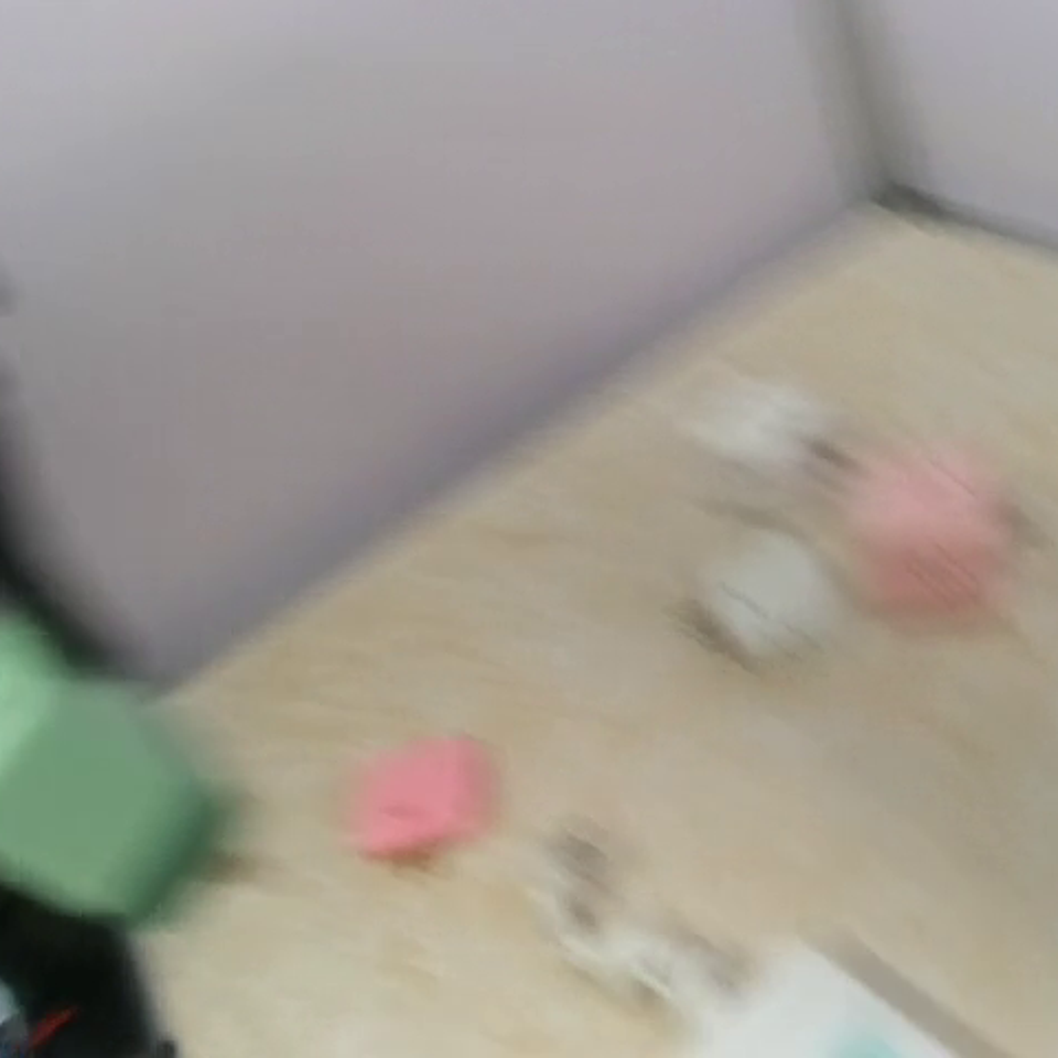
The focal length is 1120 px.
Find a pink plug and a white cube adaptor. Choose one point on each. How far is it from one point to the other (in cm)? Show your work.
Pink plug: pixel (428, 794), depth ≈ 53.2 cm
White cube adaptor: pixel (770, 600), depth ≈ 56.2 cm
Gap in the image plane ≈ 19.2 cm
Depth gap = 56.2 - 53.2 = 3.0 cm
Straight-line distance = sqrt(gap in the image plane^2 + depth gap^2) = sqrt(19.2^2 + 3.0^2) = 19.4 cm
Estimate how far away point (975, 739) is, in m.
0.475
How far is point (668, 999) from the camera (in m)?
0.400
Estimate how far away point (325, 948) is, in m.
0.497
